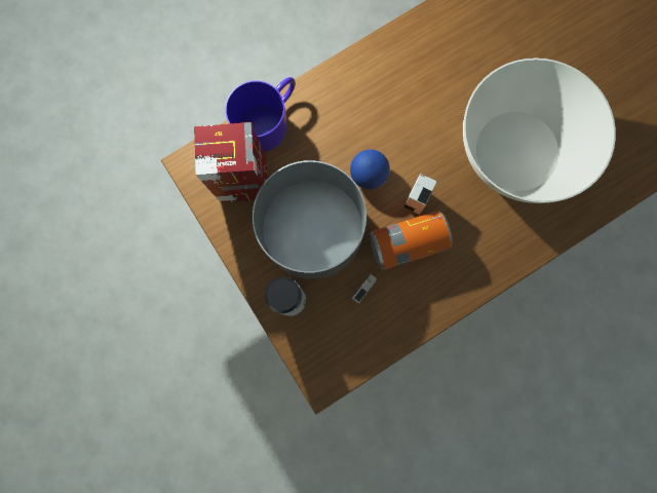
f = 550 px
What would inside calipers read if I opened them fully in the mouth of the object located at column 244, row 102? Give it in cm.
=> 9
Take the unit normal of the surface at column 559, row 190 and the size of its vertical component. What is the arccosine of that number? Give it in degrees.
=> 67
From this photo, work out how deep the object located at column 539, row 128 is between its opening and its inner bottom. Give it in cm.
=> 10
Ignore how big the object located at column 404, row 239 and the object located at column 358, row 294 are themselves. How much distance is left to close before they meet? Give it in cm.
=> 2
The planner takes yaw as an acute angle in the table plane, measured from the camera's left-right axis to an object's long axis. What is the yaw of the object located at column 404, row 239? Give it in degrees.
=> 17
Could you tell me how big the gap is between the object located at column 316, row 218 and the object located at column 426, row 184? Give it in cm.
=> 7
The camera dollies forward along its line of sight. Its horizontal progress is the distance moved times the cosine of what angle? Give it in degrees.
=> 81
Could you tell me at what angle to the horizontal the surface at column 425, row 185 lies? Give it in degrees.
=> 0
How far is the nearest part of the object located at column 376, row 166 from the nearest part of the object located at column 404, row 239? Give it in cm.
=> 7
